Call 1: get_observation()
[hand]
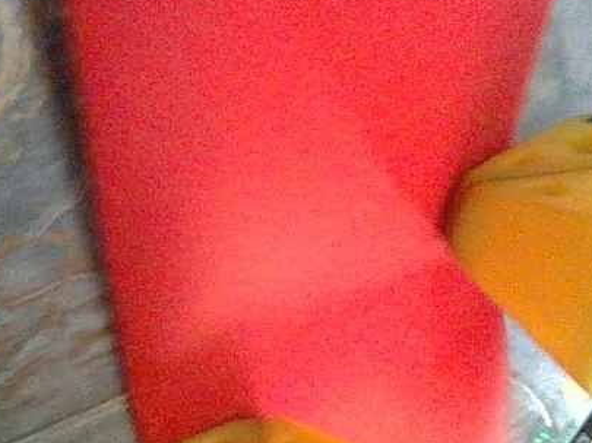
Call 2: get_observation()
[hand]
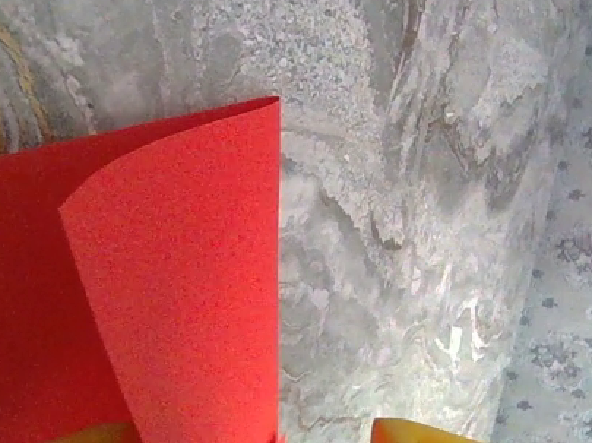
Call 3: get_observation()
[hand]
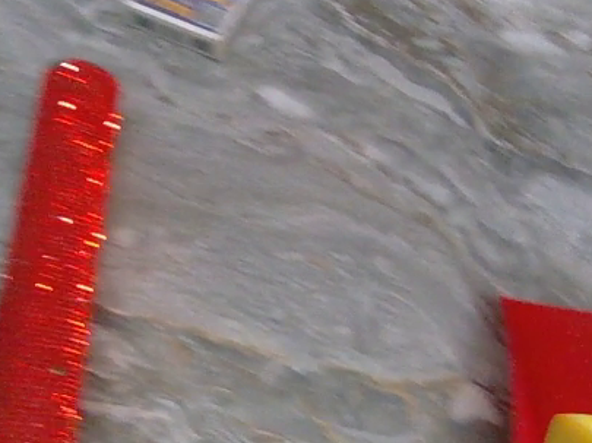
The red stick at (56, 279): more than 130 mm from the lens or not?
Yes

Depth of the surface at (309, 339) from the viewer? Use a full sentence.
The surface at (309, 339) has a depth from the camera of 264 mm.

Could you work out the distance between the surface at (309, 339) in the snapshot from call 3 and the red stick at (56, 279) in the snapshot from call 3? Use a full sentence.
A string stretched from the surface at (309, 339) in the snapshot from call 3 to the red stick at (56, 279) in the snapshot from call 3 would measure 115 mm.

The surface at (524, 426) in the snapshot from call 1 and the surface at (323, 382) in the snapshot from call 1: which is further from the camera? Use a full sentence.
Comparing the surface at (323, 382) in the snapshot from call 1 and the surface at (524, 426) in the snapshot from call 1, the more distant object is the surface at (524, 426) in the snapshot from call 1.

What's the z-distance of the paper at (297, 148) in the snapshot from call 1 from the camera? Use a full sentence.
From the lens, the paper at (297, 148) in the snapshot from call 1 is about 74 mm away.

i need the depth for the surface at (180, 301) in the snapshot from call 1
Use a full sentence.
Along the camera's viewing axis, the surface at (180, 301) in the snapshot from call 1 is 69 mm out.

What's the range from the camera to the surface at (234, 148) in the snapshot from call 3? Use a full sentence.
The surface at (234, 148) in the snapshot from call 3 lies at roughly 301 mm from the camera.

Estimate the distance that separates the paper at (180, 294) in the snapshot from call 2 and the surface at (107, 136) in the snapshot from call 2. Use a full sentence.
The distance of the paper at (180, 294) in the snapshot from call 2 from the surface at (107, 136) in the snapshot from call 2 is about 37 mm.

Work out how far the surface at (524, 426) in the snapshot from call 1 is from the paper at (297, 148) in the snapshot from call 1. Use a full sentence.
A string stretched from the surface at (524, 426) in the snapshot from call 1 to the paper at (297, 148) in the snapshot from call 1 would measure 224 mm.

